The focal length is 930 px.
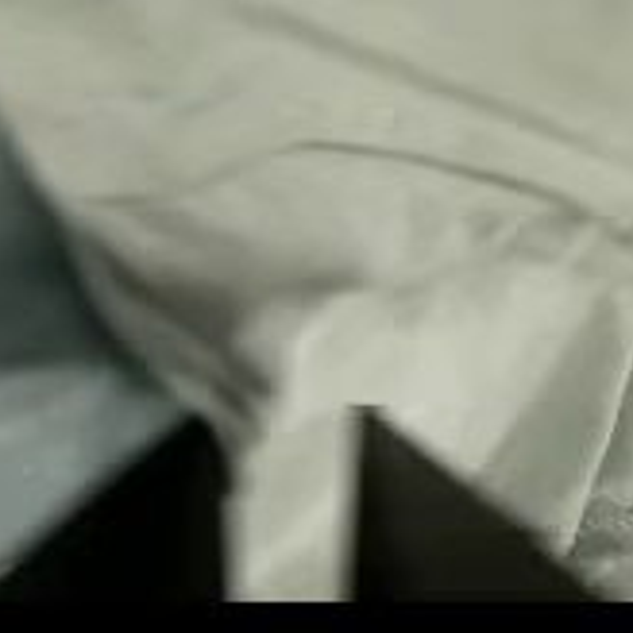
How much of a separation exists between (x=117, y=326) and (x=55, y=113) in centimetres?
4.2

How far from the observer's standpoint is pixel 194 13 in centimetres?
13.1

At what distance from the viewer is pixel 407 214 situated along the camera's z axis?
0.594 feet

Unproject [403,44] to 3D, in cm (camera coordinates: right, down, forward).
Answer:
(1.5, -4.6, 15.6)

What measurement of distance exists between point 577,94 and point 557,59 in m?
0.012

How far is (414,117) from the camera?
0.549 ft

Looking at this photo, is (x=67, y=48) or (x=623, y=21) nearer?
(x=67, y=48)

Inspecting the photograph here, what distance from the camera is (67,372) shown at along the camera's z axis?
157 mm

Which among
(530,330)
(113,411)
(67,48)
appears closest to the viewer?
(67,48)

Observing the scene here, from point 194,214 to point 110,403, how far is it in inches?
1.55

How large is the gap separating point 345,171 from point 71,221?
51mm

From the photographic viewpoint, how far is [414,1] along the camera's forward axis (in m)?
0.153

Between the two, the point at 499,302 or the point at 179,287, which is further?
the point at 499,302

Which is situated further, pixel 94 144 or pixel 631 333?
pixel 631 333

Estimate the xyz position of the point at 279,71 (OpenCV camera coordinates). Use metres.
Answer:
(-0.006, -0.039, 0.145)

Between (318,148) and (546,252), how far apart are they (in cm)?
7.9

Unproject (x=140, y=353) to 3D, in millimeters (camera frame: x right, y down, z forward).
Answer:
(-31, 6, 164)

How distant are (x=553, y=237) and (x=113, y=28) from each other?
0.122m

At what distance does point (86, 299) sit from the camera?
0.493 ft

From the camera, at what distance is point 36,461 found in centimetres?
16.5

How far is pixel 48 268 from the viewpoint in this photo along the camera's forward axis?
14.3 cm

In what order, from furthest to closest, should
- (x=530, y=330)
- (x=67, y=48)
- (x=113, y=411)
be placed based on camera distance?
(x=530, y=330)
(x=113, y=411)
(x=67, y=48)

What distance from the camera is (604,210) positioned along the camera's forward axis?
0.719 ft
